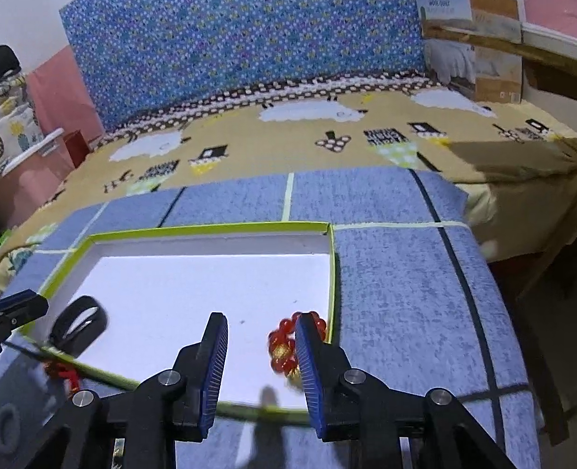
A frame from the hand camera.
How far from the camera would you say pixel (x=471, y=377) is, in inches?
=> around 5.6 in
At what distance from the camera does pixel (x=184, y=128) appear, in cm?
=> around 94.0 cm
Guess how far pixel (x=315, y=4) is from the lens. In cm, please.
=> around 96.9 cm
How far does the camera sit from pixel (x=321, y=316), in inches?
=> around 7.9 in
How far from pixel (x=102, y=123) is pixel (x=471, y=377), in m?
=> around 1.709 m
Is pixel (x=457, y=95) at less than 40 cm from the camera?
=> nope
